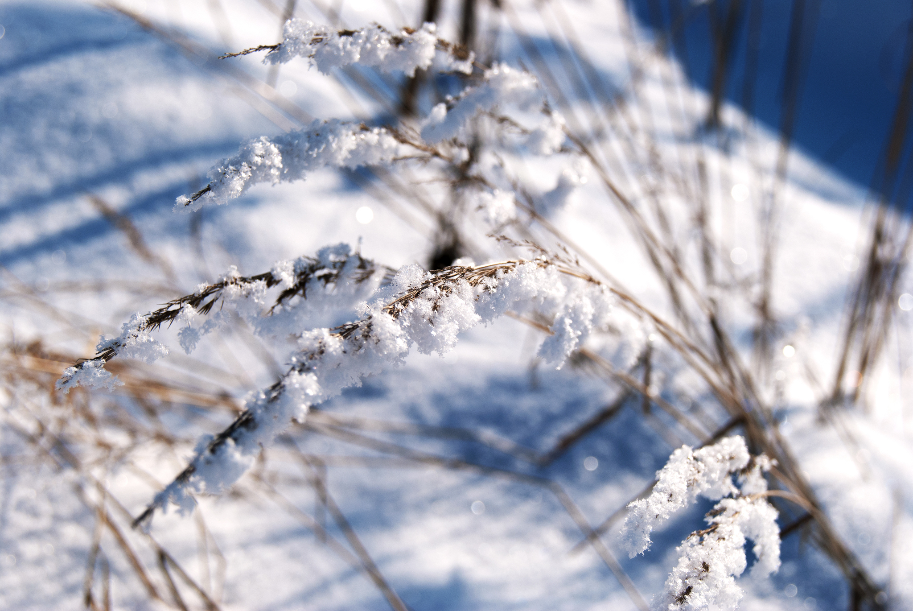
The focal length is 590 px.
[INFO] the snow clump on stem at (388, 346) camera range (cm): 18.1
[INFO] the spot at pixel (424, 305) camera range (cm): 19.0
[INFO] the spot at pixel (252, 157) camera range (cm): 20.0
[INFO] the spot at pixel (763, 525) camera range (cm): 21.9
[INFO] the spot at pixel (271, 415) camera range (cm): 17.6
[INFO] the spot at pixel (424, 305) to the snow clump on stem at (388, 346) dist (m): 0.019
